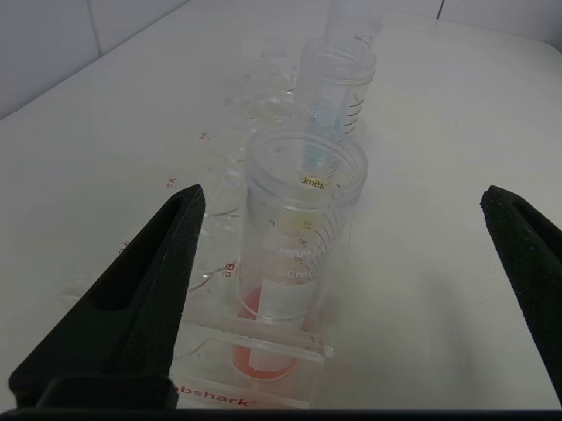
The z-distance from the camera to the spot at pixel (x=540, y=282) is 8.8 cm.
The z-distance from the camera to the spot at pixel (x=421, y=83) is 44.5 cm.
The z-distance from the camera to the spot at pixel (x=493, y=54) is 55.4 cm.
